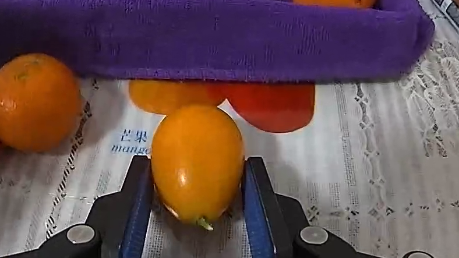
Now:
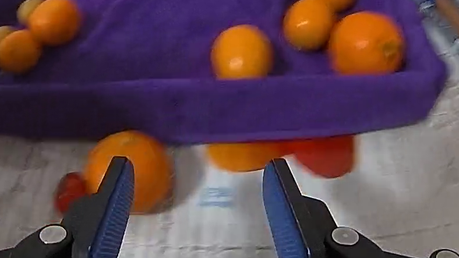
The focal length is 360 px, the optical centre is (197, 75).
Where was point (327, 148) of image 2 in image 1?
[280, 99]
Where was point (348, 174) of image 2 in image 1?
[303, 131]
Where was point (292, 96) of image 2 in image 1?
[234, 24]
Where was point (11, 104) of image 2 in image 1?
out of view
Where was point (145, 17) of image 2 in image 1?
out of view
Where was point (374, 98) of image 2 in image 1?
[338, 37]
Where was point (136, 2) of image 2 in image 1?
out of view
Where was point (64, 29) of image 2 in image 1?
out of view
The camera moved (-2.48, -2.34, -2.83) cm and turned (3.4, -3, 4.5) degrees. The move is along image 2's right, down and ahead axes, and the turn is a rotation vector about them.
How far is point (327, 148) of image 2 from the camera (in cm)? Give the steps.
Same point in image 1: (280, 99)
Lens distortion: too large to triangulate
Depth ≈ 18.0 cm
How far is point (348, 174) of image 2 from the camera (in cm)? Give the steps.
Same point in image 1: (303, 131)
Lens distortion: too large to triangulate
Depth ≈ 16.8 cm
